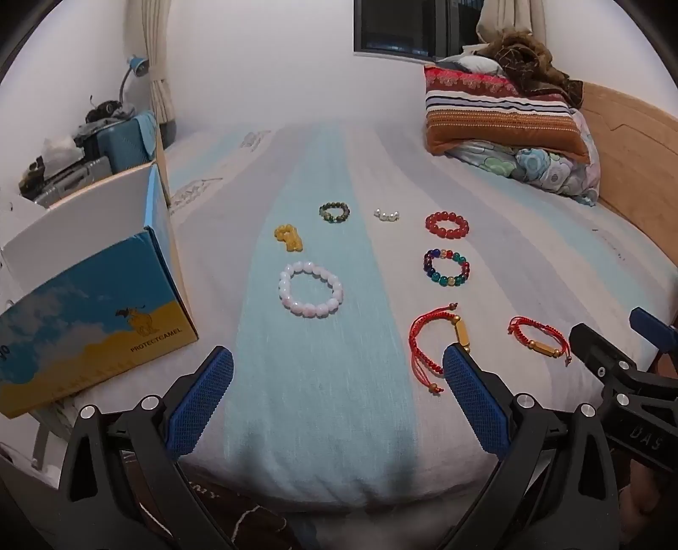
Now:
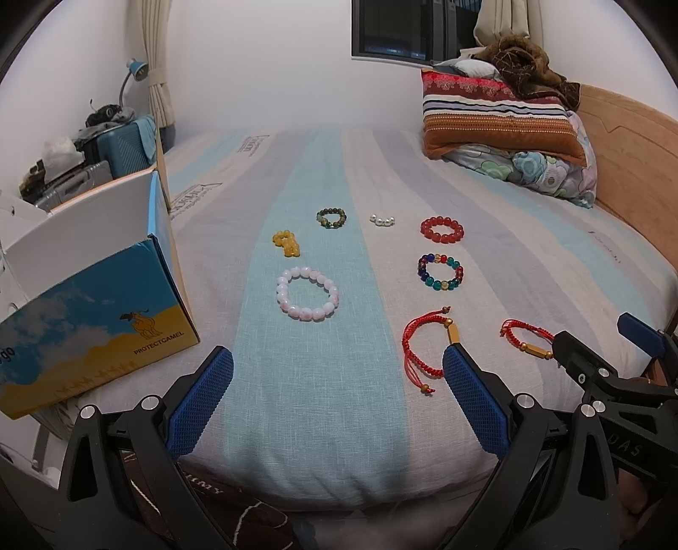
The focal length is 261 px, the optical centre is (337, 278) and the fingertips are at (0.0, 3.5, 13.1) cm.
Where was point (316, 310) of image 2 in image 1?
[320, 306]
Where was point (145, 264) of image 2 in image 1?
[141, 257]
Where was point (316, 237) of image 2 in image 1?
[319, 232]
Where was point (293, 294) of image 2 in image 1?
[296, 290]
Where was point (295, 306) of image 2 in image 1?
[298, 301]
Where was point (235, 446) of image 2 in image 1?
[236, 448]
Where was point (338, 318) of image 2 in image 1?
[342, 315]
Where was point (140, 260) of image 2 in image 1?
[135, 253]
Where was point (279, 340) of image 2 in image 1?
[281, 339]
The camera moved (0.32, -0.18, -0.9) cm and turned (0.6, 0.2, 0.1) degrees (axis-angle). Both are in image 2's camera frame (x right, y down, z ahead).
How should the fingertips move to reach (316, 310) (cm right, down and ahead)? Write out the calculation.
Same point in image 1: (320, 306)
Lens distortion: small
With the camera's turn undone = (320, 306) rotated by (-0.6, -0.2, -0.1) degrees = (319, 309)
Parallax in x = 319 - 316 = 3 px, too small to triangulate
Depth by eye ≈ 25.0 cm
Right of the camera = (x - centre x) * depth / focal length = (316 - 337) * 25.0 / 261 = -2.0 cm
Down from the camera = (y - centre y) * depth / focal length = (310 - 278) * 25.0 / 261 = 3.1 cm
From the fingertips = (right, down, depth) - fingertips = (-2.0, 3.1, 25.0) - (0.0, 3.5, 13.1) = (-2.0, -0.4, 11.9) cm
Between the fingers? no
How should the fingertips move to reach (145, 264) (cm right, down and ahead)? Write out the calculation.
Same point in image 1: (141, 257)
Lens distortion: too large to triangulate
Depth by eye ≈ 14.9 cm
Right of the camera ≈ -13.7 cm
Down from the camera ≈ -1.0 cm
From the fingertips = (right, down, depth) - fingertips = (-13.7, -1.0, 14.9) - (0.0, 3.5, 13.1) = (-13.7, -4.5, 1.8) cm
Between the fingers? no
